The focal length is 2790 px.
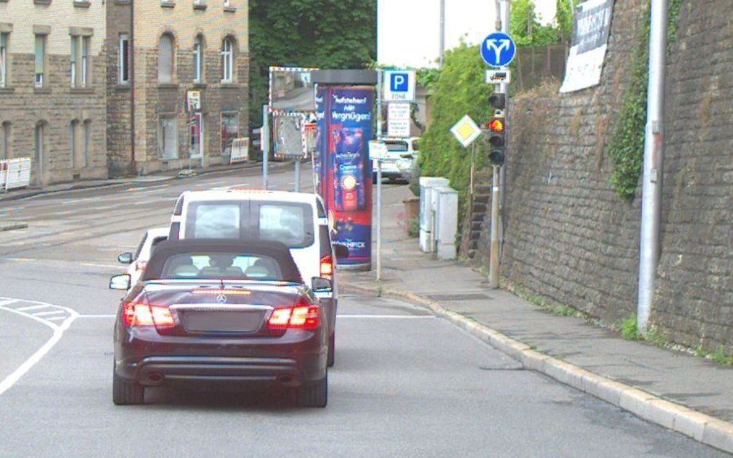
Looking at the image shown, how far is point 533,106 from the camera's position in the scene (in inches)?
1898

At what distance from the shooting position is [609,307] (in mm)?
38509

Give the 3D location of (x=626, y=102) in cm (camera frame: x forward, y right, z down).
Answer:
(4111, 380, -183)

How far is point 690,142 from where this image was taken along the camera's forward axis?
3303 cm

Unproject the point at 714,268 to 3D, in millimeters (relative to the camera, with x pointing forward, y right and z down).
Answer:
(31033, 3830, 437)

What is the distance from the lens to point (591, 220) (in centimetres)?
4278

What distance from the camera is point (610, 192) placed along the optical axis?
41.2 metres

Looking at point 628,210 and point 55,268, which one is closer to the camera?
point 628,210

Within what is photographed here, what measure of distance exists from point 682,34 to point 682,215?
2.11m

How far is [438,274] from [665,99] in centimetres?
1883

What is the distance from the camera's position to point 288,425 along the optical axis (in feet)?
70.6

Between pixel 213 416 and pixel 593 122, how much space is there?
22.8m

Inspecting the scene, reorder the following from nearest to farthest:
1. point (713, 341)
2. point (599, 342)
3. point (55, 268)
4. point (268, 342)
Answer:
point (268, 342)
point (713, 341)
point (599, 342)
point (55, 268)

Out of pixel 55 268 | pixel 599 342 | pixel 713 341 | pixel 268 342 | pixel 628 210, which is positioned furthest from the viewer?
pixel 55 268

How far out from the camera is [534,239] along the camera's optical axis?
49841 mm

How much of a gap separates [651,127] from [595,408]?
12.0 metres

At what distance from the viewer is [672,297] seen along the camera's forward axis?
108 feet

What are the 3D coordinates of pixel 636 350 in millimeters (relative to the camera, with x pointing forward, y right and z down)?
(31749, 3051, 1361)

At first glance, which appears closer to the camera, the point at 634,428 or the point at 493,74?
the point at 634,428

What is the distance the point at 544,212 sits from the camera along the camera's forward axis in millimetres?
49157

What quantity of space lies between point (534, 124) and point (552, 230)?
2116 mm

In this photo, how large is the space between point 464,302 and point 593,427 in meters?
24.1

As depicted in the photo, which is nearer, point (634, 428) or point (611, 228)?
point (634, 428)
